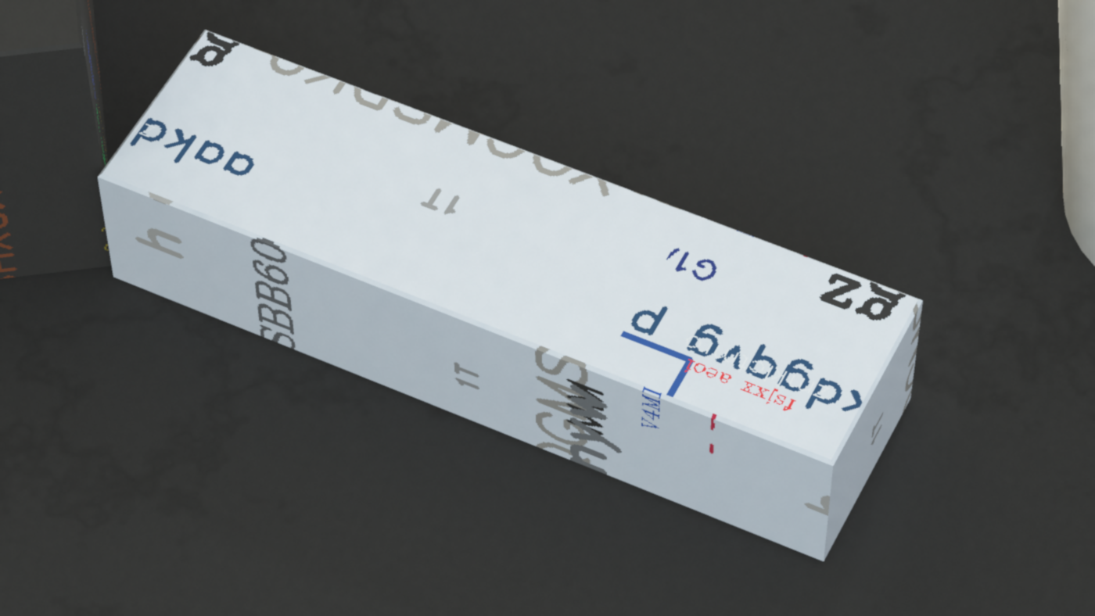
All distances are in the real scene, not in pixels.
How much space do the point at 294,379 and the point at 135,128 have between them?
66 millimetres

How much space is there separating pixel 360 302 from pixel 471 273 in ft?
0.085

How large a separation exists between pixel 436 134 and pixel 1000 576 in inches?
6.18

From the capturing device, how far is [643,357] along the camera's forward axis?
784mm

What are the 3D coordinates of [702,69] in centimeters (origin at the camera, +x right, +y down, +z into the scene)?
(3.7, -5.6, 88.2)

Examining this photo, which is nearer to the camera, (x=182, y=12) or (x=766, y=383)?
(x=766, y=383)

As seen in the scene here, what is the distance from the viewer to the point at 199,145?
82.0 cm

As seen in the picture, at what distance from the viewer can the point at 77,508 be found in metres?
0.807

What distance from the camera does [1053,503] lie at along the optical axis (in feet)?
2.646

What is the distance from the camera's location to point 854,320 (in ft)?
2.592

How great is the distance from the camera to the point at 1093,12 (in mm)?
772

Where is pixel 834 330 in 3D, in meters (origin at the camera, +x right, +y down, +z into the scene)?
(0.061, 0.005, 0.788)

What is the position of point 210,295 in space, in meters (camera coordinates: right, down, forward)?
(-0.075, -0.003, 0.831)

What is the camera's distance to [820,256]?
33.38 inches

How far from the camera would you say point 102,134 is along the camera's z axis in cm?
84.3

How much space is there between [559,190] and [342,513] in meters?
0.085

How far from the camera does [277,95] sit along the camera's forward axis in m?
0.828

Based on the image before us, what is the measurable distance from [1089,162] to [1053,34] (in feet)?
0.261

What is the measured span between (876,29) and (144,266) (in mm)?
187

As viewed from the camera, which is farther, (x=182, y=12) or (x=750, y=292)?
(x=182, y=12)
